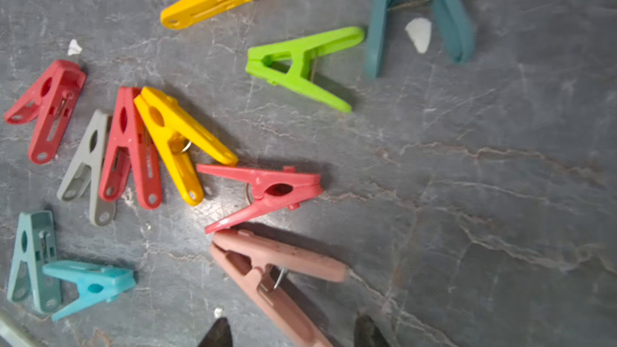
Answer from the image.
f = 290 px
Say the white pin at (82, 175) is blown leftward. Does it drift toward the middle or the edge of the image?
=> the edge
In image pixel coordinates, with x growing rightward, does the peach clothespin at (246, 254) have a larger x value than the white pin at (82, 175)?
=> yes
